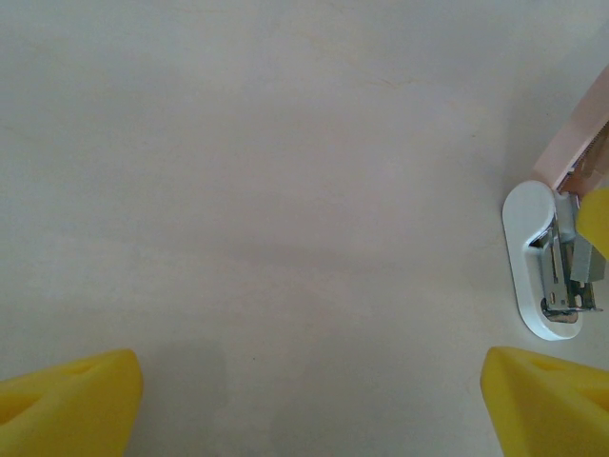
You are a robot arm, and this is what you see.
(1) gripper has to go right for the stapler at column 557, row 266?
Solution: Yes.
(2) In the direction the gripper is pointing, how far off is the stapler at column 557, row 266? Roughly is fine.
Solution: 6 centimetres.
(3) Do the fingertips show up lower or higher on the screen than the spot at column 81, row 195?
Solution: Lower.
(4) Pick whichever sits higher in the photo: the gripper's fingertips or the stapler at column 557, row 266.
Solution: The stapler at column 557, row 266.
